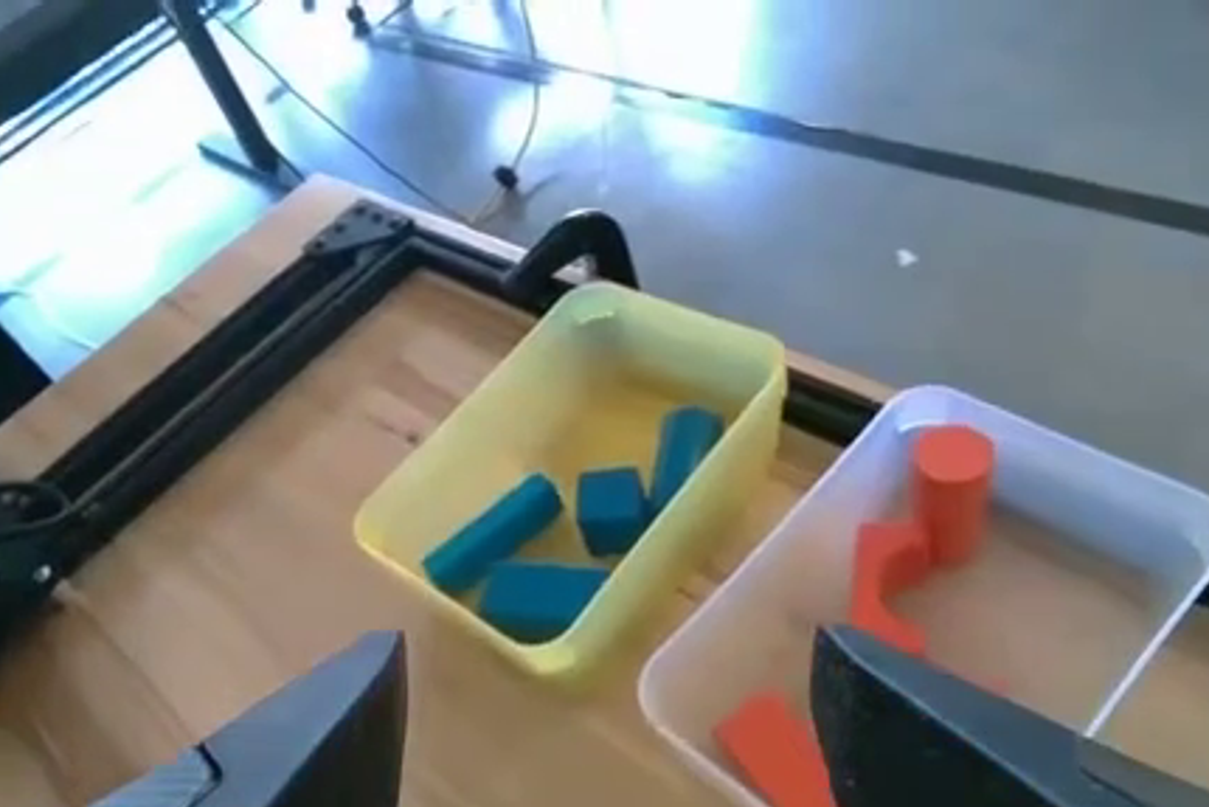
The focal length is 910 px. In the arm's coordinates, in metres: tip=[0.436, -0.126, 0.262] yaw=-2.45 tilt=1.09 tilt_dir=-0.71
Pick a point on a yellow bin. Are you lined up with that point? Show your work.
Yellow bin: pixel (723, 381)
Where the gripper would land if lowered vertically: below the picture
Offset right in the picture ~ 0.015 m
Offset up in the picture ~ 0.283 m
Picture right, in the arm's axes = (cos(yaw), sin(yaw)) = (cos(-2.45), sin(-2.45)) = (-0.770, -0.638)
Picture up, in the arm's axes = (-sin(yaw), cos(yaw)) = (0.638, -0.770)
Move = offset right * picture right + offset up * picture up = 0.015 * (-0.770, -0.638) + 0.283 * (0.638, -0.770) = (0.169, -0.227) m
New position = tip + move = (0.436, -0.126) + (0.169, -0.227) = (0.605, -0.353) m
Length of the move = sqrt(0.169**2 + (-0.227)**2) = 0.283 m
Lined up (within 0.02 m)? 0.283 >= 0.02, so no
